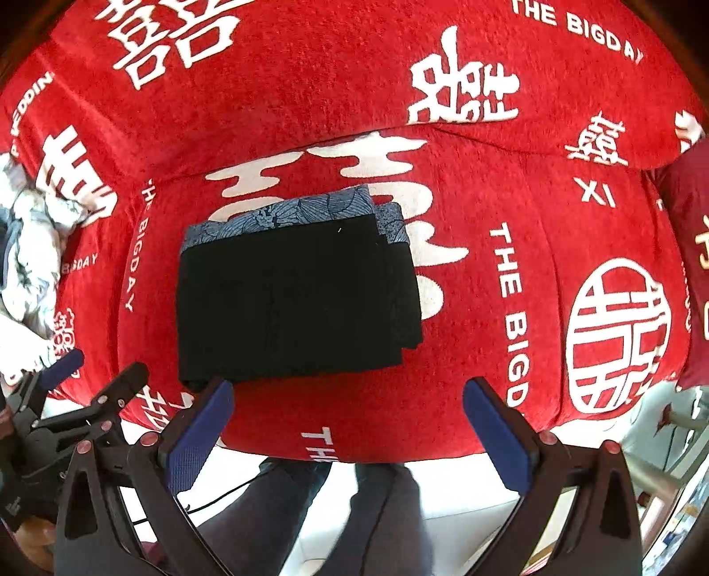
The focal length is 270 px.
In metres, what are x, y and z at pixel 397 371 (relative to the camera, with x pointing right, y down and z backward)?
(0.057, 0.084, -0.310)

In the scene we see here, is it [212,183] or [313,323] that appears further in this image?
[212,183]

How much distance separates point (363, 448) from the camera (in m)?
0.323

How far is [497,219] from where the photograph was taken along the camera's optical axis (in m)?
0.326

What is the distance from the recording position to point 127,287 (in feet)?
1.312

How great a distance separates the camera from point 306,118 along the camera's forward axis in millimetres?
320

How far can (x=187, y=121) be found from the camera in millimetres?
300

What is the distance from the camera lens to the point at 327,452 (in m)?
0.331

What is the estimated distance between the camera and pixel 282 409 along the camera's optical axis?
12.82 inches

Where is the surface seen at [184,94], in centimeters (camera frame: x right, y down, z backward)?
(-24.0, -29.9, -25.7)

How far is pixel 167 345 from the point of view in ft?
1.173

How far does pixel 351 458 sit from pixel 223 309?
0.261 metres

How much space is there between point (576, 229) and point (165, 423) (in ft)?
2.534

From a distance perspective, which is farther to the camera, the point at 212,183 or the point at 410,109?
the point at 212,183

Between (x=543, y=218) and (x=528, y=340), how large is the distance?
194mm

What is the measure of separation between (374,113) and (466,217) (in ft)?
0.632
